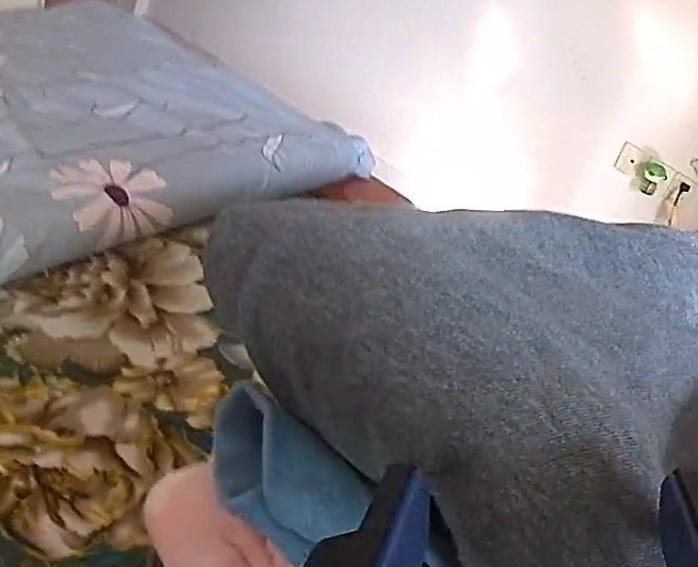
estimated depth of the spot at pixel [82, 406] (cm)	52
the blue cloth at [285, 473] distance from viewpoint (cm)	17
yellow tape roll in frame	no
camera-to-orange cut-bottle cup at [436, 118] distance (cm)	not in frame
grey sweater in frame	yes
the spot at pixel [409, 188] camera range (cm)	233
